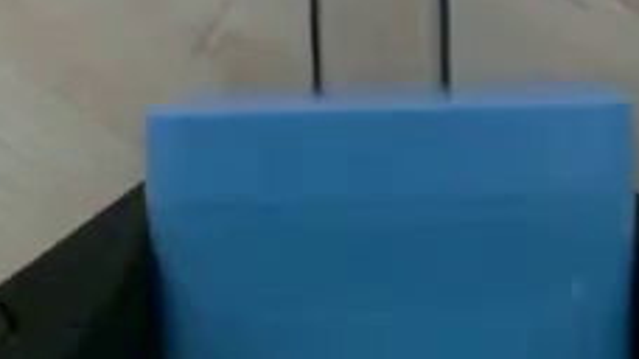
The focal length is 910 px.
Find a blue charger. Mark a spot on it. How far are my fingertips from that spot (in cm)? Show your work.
Where the fingertips would meet: at (387, 218), depth ≈ 10.9 cm
Blue charger: at (385, 287), depth ≈ 7.8 cm
Forward = object depth − fingertip depth = 7.8 − 10.9 = -3.1 cm
Right of the fingertips ≈ -0.3 cm
Down from the fingertips ≈ 0.1 cm
Total distance = √(forward² + right² + down²) = √((-3.1)² + (-0.3)² + 0.1²) = 3.1 cm
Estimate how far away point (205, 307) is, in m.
0.079
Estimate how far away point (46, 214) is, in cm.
10.6
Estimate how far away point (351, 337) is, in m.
0.078
